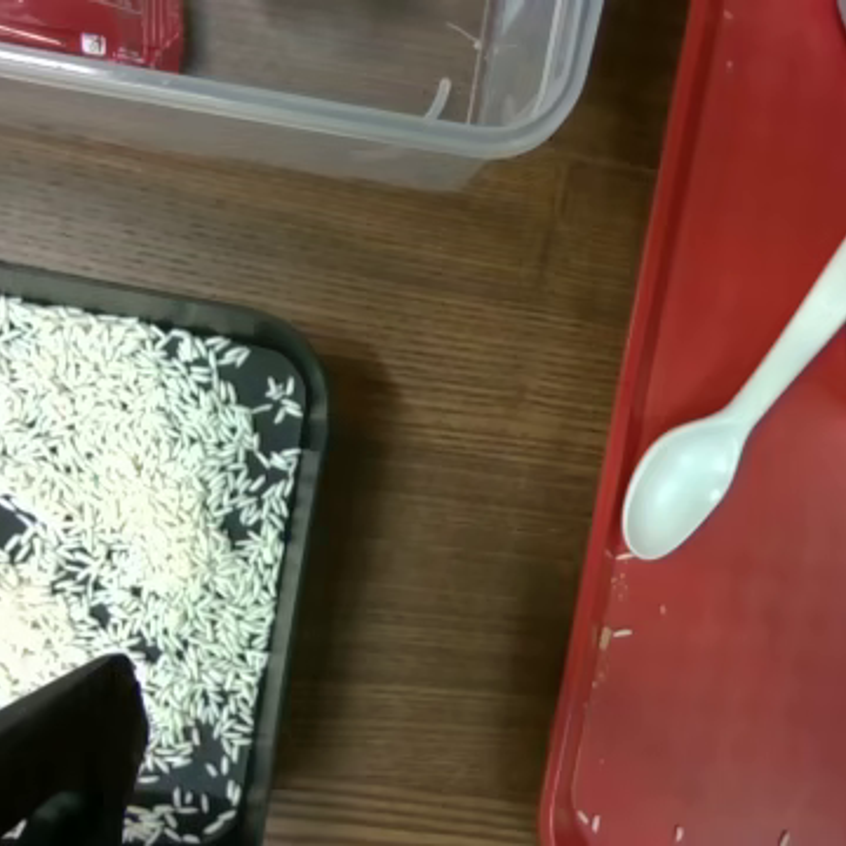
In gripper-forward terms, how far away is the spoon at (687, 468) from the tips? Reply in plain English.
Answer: Still 6.2 in.
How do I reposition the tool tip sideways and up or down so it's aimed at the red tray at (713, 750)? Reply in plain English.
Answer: 2.9 in right and 6.3 in down, then it's aligned.
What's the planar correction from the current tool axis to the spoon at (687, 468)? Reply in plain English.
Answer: The sideways and vertical offset from the gripper's axis to the spoon at (687, 468) is 2.3 in right and 2.2 in down.
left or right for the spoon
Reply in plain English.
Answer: That's right.
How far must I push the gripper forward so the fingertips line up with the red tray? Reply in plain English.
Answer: The red tray: 5.1 in.
